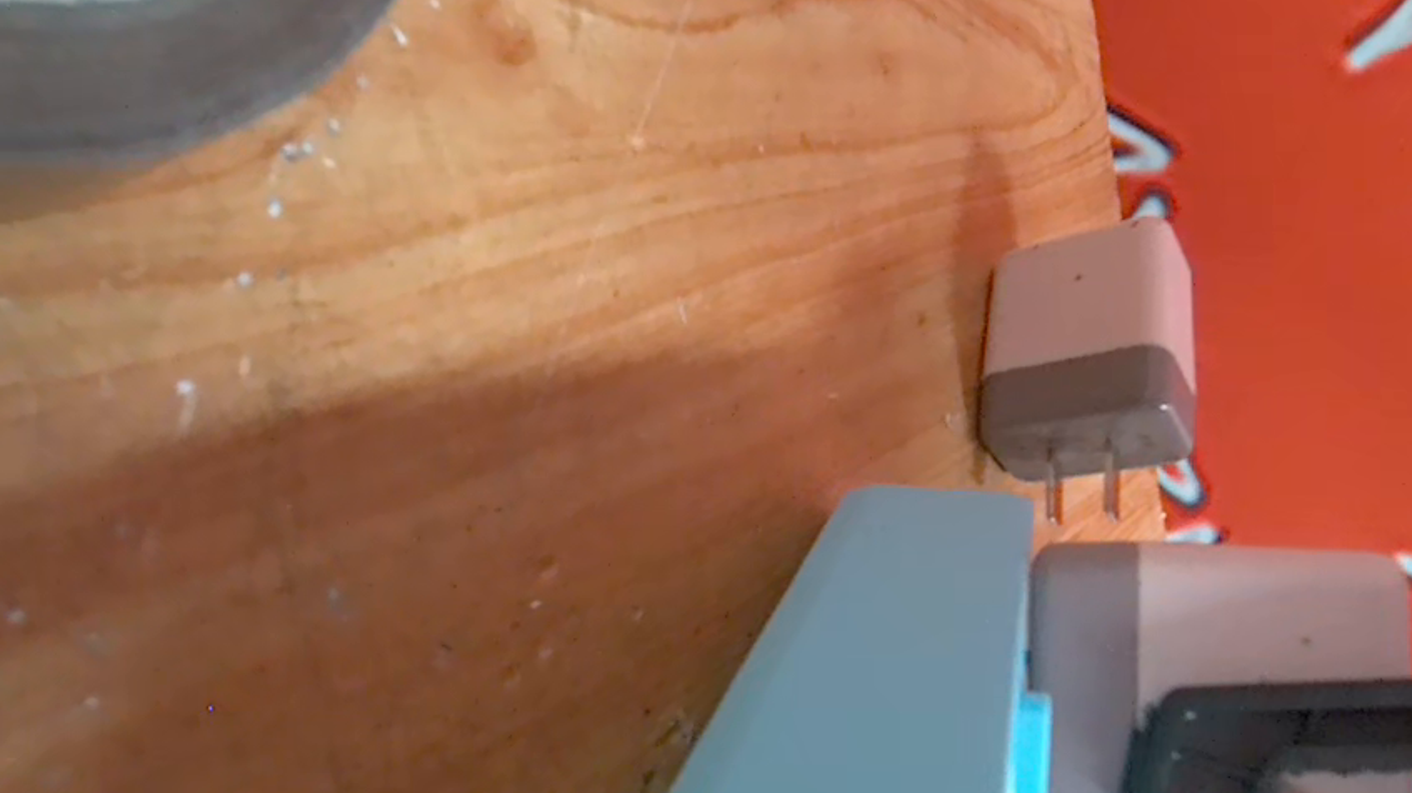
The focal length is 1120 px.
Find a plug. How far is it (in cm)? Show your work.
Pixel: (1091, 317)
Edge pixels: (1081, 235), (1088, 474)
Span in the image = √((1088 − 1081)² + (474 − 235)²) = 239 px
Real span ≈ 5.2 cm
Depth = focal length × real span / span in the image = 1120 × 5.2 / 239 = 24.4 cm
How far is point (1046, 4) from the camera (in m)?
0.293
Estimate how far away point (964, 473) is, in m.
0.234
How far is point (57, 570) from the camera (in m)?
0.083
